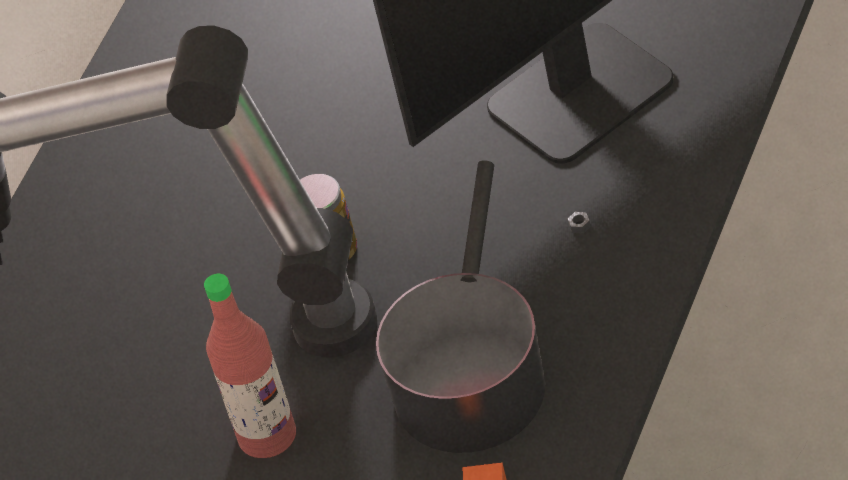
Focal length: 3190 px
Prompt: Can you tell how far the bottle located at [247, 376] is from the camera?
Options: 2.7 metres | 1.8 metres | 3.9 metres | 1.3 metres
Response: 3.9 metres

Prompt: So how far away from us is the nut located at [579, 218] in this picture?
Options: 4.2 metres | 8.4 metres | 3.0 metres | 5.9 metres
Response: 4.2 metres

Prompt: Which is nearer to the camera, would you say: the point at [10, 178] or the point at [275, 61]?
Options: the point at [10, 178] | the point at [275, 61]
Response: the point at [275, 61]

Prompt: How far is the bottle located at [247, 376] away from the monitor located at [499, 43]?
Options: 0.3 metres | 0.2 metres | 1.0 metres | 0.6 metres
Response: 0.6 metres

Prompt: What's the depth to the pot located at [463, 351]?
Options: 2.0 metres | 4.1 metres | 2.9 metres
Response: 4.1 metres

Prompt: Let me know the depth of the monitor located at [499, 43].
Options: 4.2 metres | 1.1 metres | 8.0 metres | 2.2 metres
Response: 4.2 metres

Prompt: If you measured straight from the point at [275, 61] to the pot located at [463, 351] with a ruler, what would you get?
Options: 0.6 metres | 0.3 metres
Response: 0.6 metres

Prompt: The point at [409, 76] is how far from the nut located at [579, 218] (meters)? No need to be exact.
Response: 0.3 metres

